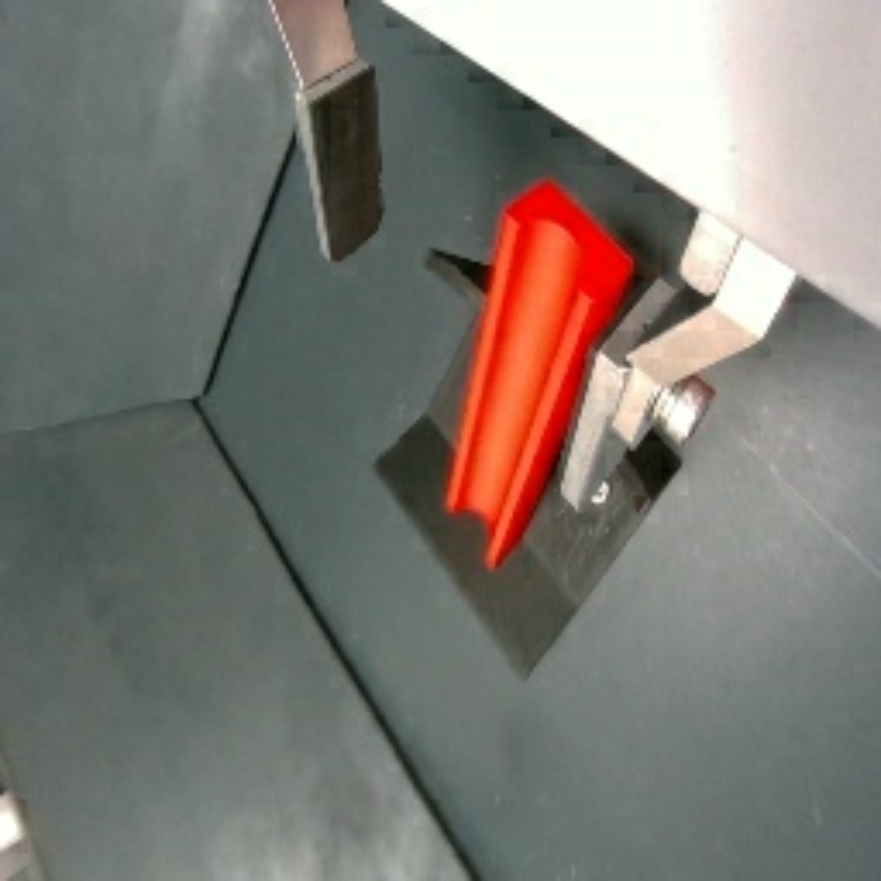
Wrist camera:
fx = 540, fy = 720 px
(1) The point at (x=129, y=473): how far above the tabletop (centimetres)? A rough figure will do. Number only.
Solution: 5
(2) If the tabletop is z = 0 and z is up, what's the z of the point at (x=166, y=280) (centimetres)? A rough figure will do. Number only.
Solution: 4
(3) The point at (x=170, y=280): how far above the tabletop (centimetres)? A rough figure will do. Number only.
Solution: 4
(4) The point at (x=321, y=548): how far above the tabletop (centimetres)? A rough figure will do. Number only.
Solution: 0
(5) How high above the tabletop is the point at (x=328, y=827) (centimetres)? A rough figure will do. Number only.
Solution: 5
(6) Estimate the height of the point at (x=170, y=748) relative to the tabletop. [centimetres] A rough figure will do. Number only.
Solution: 9
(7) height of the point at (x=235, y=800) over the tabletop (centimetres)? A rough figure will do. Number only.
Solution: 7
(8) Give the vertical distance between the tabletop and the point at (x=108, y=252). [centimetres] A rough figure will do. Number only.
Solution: 7
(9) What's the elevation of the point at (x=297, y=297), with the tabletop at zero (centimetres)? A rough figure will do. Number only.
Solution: 0
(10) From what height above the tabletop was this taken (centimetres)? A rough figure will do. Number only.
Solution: 27
